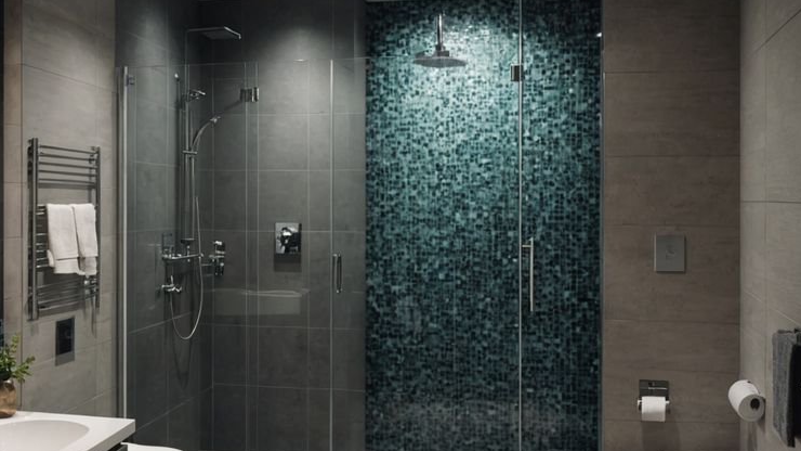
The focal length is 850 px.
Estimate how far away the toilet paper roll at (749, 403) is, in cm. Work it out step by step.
Edges: (746, 379), (746, 421)
Actual size ≈ 14.2 cm
Size in the image = 421 − 379 = 42 px
Distance from the camera = focal length × actual size ÷ size in the image = 850 × 14.2 ÷ 42 = 287.4 cm
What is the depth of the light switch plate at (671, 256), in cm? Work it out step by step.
Edges: (669, 234), (669, 273)
Actual size ≈ 15.8 cm
Size in the image = 273 − 234 = 39 px
Distance from the camera = focal length × actual size ÷ size in the image = 850 × 15.8 ÷ 39 = 344.4 cm
